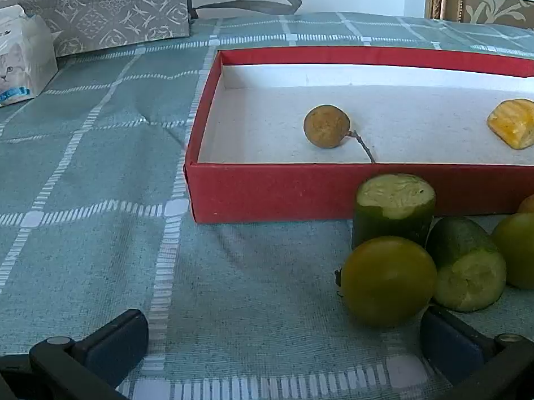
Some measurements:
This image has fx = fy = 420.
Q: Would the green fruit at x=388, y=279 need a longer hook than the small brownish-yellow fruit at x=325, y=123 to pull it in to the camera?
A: No.
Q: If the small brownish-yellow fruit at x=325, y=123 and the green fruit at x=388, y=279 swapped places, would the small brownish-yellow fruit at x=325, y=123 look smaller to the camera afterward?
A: No.
